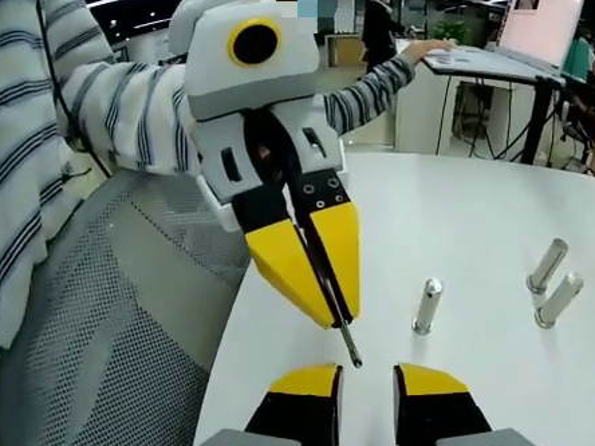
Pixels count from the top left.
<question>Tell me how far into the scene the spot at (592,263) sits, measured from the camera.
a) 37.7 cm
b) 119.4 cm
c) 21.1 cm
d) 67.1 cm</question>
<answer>c</answer>
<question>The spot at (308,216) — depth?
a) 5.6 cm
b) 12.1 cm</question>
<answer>b</answer>
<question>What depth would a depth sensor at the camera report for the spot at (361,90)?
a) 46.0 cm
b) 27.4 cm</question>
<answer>a</answer>
